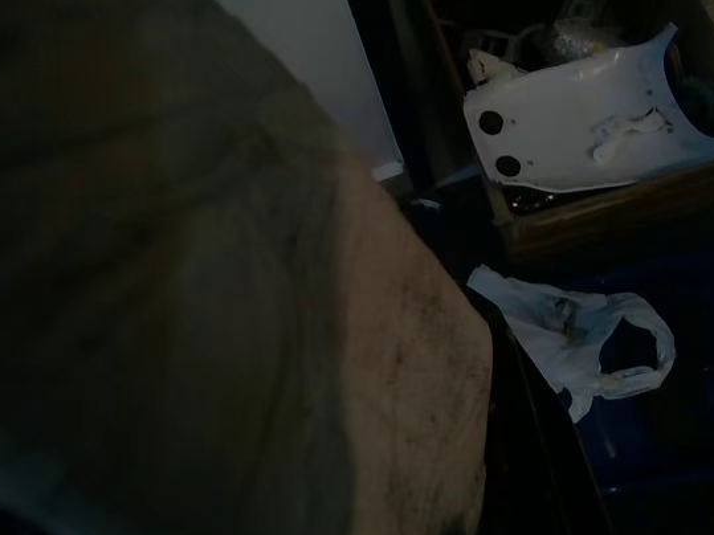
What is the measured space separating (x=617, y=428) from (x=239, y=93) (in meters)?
0.70

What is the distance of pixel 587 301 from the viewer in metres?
0.67

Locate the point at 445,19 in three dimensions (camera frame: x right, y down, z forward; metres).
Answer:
(0.134, -0.377, 0.800)

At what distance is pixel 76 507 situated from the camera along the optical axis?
0.05m

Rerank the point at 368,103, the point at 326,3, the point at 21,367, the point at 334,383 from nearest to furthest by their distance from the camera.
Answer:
the point at 21,367 → the point at 334,383 → the point at 326,3 → the point at 368,103

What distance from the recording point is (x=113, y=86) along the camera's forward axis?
0.204 ft

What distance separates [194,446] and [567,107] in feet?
2.18

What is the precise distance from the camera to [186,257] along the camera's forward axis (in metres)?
0.06

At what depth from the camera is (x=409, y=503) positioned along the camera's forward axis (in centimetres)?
7.5

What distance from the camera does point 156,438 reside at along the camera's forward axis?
58 mm

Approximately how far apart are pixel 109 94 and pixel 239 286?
0.087 ft

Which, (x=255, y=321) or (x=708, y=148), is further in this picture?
(x=708, y=148)

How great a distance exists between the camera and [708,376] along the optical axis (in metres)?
0.64

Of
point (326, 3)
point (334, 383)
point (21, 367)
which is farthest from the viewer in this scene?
point (326, 3)

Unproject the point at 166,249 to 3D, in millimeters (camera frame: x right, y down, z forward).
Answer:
(-22, -2, 62)

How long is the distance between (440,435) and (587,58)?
0.69m

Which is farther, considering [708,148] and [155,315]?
[708,148]

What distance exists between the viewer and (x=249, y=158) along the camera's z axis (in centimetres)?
7.3

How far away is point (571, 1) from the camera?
2.582 ft

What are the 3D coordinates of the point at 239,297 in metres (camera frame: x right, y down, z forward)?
(-0.015, 0.004, 0.068)

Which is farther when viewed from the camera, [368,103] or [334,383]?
[368,103]
